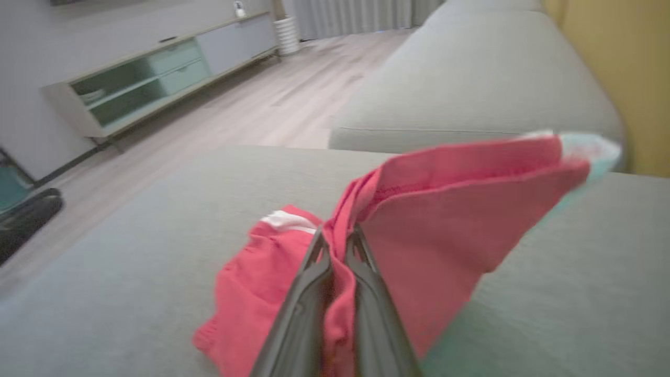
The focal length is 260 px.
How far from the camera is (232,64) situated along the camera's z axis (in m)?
2.347

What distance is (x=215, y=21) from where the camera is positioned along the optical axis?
8.236ft

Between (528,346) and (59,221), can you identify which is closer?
(528,346)

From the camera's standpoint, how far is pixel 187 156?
1479 millimetres

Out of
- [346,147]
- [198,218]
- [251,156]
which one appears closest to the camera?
[198,218]

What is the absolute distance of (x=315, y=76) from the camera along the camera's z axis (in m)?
2.201

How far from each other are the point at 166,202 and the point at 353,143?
375 mm

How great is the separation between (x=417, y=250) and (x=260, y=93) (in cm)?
231.8

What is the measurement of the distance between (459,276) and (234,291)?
0.151 meters

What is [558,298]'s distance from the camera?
0.179m

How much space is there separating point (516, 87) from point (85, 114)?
2272 millimetres

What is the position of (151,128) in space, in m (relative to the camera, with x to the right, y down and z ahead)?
(-1.488, -0.656, 2.041)

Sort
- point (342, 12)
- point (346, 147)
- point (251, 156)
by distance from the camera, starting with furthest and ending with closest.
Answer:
point (342, 12) > point (346, 147) > point (251, 156)

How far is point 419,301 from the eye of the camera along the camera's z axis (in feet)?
0.446

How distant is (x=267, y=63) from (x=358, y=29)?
52.01 inches

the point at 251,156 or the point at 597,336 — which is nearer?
the point at 597,336

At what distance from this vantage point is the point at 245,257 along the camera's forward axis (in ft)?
0.683

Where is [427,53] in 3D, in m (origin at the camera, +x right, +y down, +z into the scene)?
(0.278, -0.470, 0.766)

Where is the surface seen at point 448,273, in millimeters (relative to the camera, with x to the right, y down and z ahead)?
(61, 35, 139)

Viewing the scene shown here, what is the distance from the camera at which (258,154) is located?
0.477 metres

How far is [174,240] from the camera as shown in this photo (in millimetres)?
328

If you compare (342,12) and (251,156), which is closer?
(251,156)

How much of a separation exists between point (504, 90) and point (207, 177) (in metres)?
0.584
